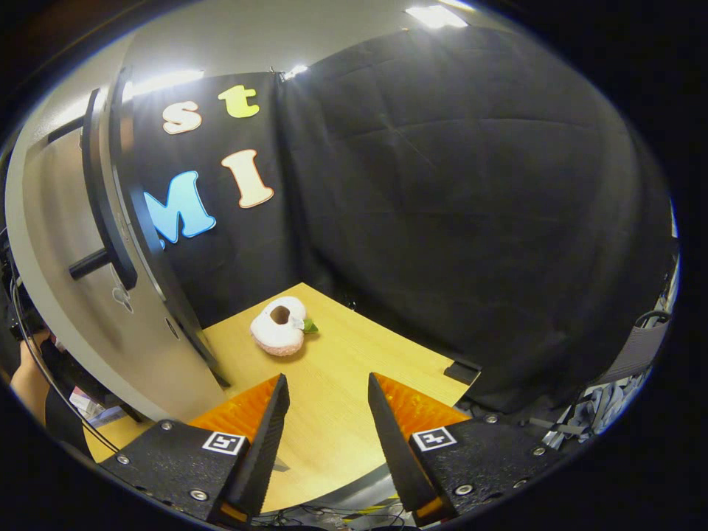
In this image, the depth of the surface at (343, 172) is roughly 89.1 cm.
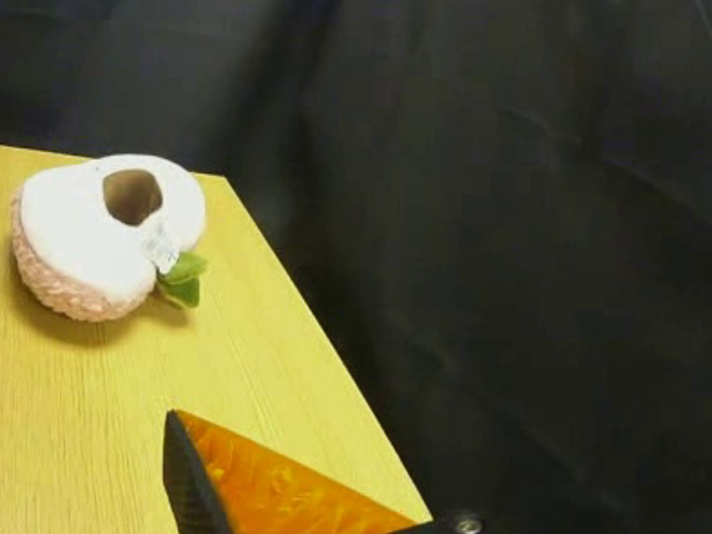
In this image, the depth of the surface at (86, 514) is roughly 30.9 cm.
